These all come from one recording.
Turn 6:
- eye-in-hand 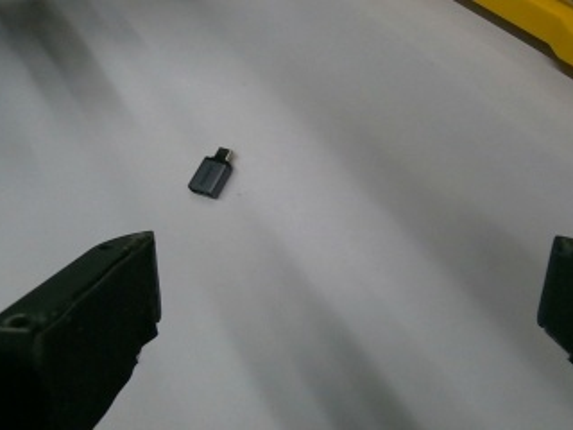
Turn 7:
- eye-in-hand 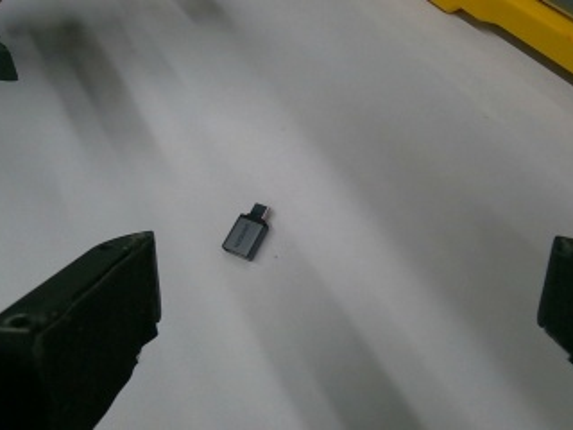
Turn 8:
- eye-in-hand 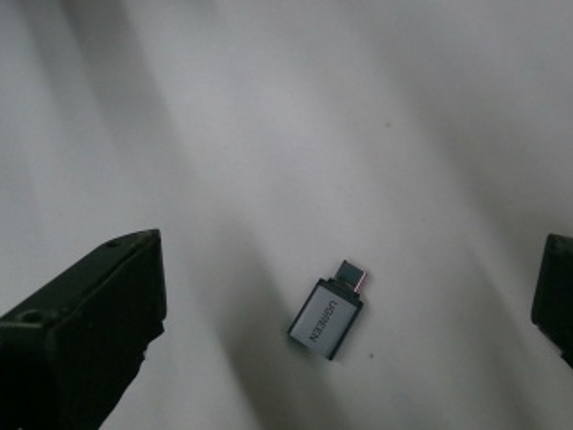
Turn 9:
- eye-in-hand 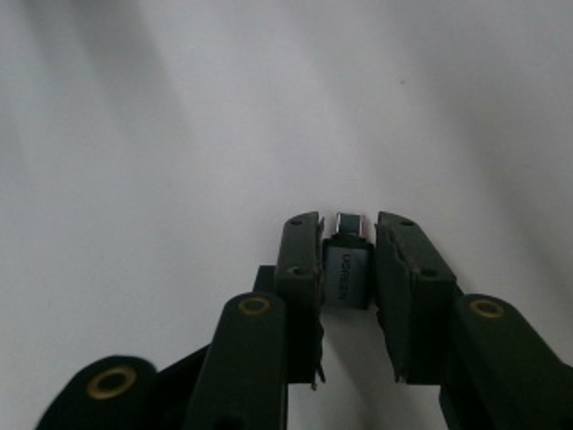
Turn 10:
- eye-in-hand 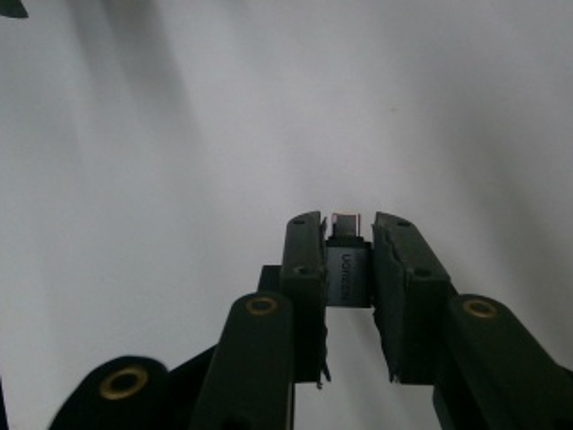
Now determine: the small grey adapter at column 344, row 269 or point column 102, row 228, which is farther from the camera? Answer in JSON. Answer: {"answer": "point column 102, row 228"}
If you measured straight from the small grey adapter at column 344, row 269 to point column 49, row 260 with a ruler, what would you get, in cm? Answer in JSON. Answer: {"answer_cm": 12.5}
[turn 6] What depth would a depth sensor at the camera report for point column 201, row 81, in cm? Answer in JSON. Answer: {"answer_cm": 23.1}
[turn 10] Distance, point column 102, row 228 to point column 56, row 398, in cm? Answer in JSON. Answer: {"answer_cm": 6.3}
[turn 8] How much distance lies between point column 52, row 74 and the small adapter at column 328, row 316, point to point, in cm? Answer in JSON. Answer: {"answer_cm": 14.2}
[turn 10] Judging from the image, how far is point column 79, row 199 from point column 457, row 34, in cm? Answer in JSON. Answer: {"answer_cm": 16.7}
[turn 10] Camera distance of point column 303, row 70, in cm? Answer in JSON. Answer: {"answer_cm": 16.0}
